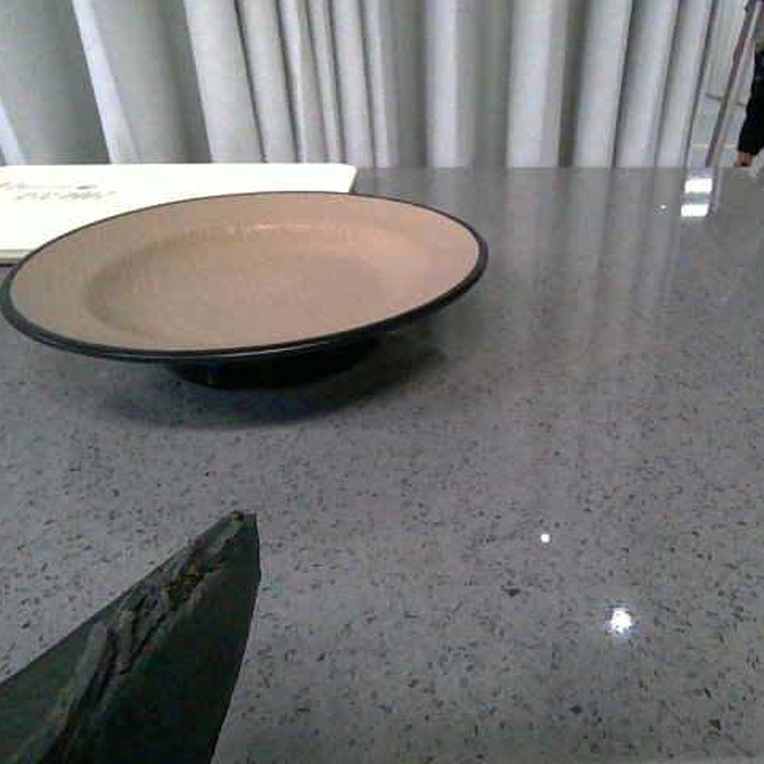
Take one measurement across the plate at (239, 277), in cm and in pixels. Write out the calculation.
Physical size: about 21.3 cm
Opposite edges: (1, 294), (485, 259)
Size in pixels = sqrt((485 - 1)^2 + (294 - 259)^2) = 485 px
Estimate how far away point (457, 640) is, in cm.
17.4
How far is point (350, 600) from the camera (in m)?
0.19
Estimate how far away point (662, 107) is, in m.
0.70
